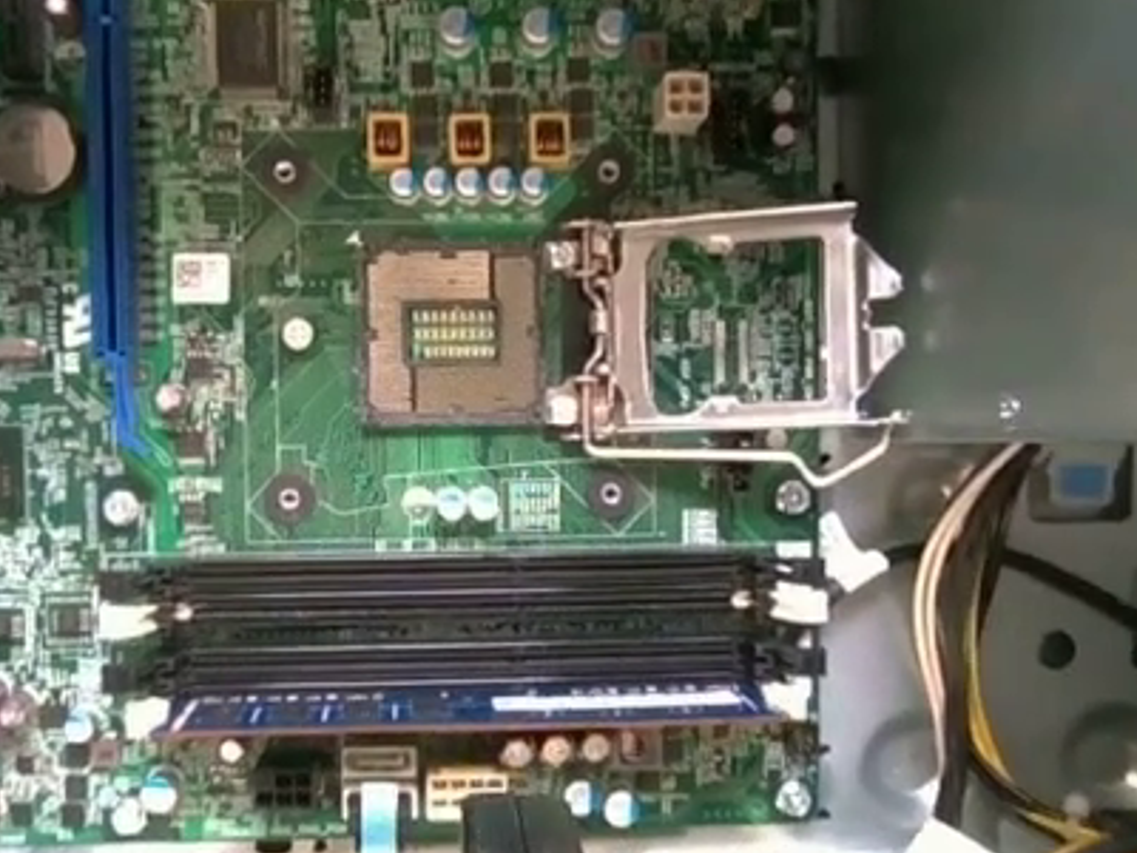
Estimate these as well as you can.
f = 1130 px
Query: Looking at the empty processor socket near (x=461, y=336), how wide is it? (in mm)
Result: 39 mm.
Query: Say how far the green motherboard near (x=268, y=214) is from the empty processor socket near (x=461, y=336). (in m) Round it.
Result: 0.05 m.
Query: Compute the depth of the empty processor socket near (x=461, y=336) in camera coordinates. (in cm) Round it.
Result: 26 cm.
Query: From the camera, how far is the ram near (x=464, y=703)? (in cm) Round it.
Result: 25 cm.
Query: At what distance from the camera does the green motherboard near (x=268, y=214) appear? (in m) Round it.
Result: 0.26 m.
